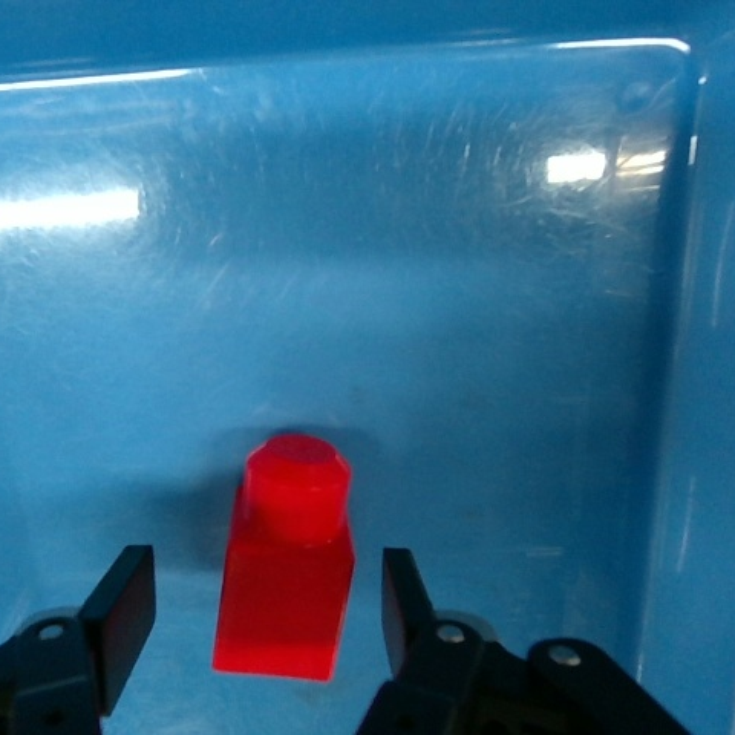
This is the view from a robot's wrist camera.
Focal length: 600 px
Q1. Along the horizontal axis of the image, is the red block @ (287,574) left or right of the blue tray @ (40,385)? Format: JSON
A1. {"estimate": "right"}

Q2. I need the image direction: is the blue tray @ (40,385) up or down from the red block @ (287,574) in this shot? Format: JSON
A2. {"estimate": "up"}

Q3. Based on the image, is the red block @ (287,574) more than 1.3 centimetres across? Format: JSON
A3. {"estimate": true}

